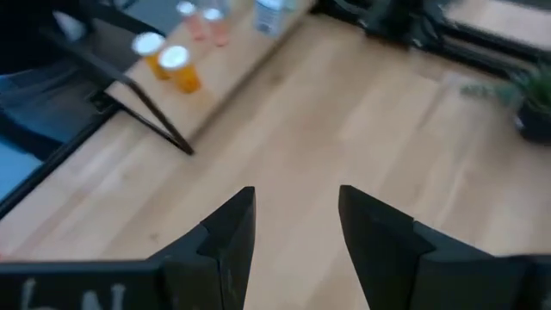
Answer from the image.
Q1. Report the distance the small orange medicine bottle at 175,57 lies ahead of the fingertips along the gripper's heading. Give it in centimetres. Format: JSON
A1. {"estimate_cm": 35.1}

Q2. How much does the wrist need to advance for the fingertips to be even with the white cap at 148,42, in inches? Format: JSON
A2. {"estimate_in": 14.4}

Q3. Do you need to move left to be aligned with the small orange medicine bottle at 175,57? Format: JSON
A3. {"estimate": true}

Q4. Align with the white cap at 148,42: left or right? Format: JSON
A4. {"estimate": "left"}

